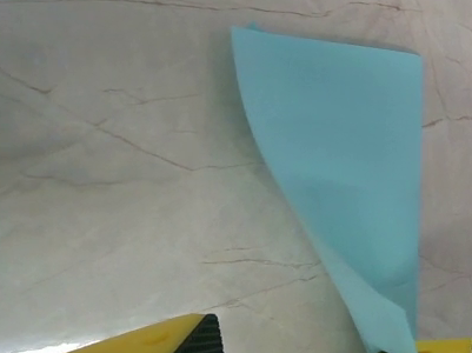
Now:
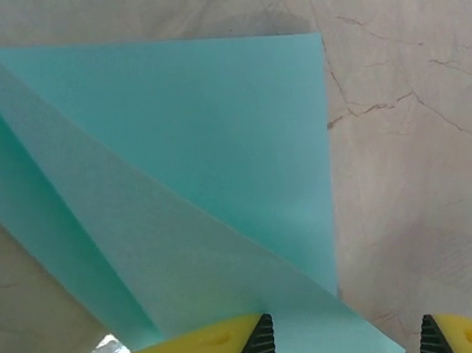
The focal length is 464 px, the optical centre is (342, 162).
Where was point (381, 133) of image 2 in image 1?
[467, 136]
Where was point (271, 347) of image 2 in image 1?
on the gripper
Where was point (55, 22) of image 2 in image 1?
[309, 44]
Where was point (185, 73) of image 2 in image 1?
[359, 76]
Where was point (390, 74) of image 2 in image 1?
out of view
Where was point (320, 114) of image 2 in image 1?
[428, 114]
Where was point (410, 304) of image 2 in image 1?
out of view
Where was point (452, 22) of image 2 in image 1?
out of view
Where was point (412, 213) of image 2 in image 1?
out of view
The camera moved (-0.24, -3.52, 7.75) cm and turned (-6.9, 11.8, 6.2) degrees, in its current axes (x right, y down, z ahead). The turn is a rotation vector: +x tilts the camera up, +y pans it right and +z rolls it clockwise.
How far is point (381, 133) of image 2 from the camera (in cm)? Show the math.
In image 1: (467, 136)
Lens distortion: small
Without the rotation = (467, 136) rotated by (6.9, -11.8, -6.2) degrees = (363, 73)
Disparity in y = 73 - 133 = -60 px
Pixels from centre = 73 - 162 = -89 px
Depth = (focal length * move down - pixels from centre * move ahead) / disparity = (464 * (-3.52) - (-89) * 7.75) / (-60) = (-1633.28 - (-689.75)) / (-60) = -943.53 / (-60) = 15.7 cm
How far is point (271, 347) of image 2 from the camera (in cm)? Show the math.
In image 1: it moves with the camera, so can't triangulate
Depth by eye ≈ 9.0 cm
